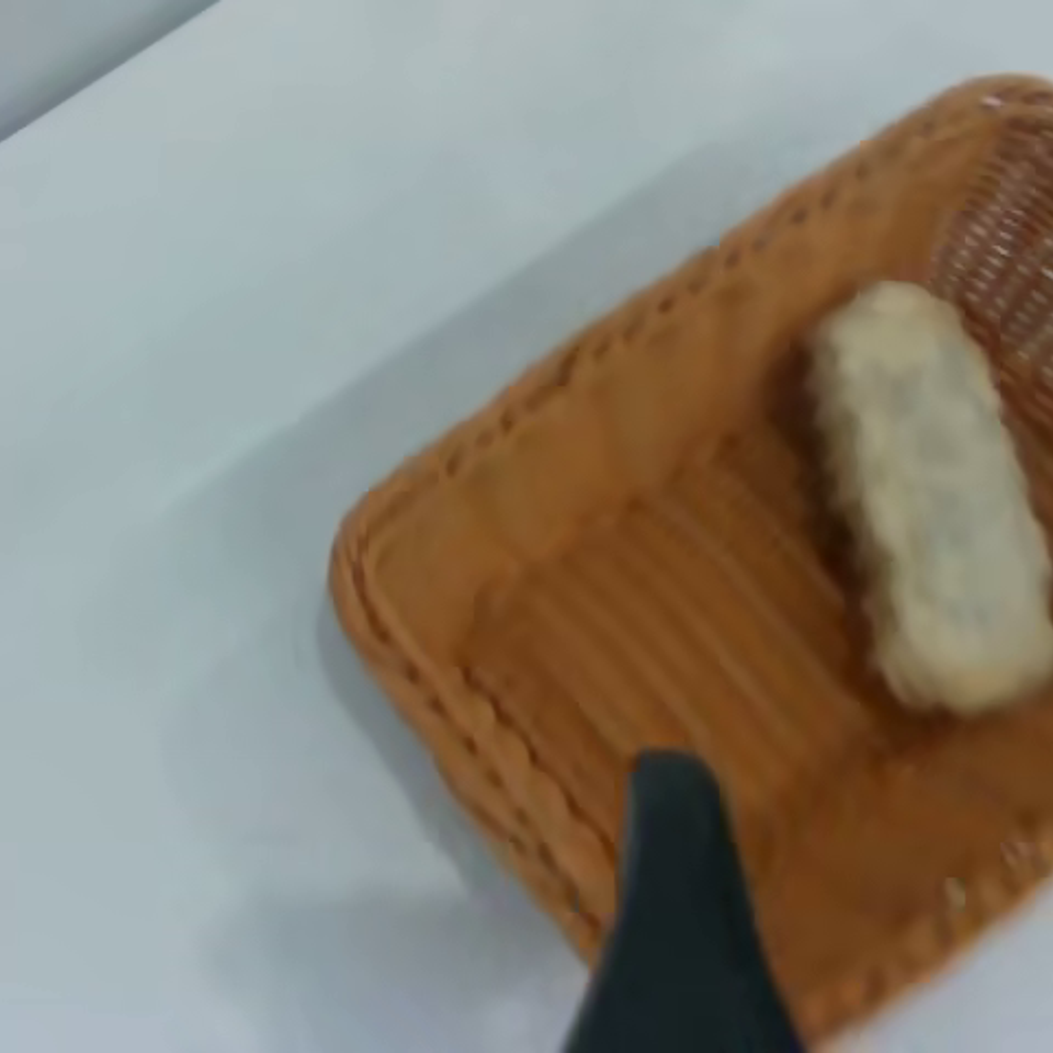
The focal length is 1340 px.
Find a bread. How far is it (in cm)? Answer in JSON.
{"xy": [924, 461], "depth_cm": 45.3}
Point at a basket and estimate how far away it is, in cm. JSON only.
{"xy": [602, 575], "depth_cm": 47.9}
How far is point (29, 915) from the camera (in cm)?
44.4
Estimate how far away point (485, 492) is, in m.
0.424
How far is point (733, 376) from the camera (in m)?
0.470
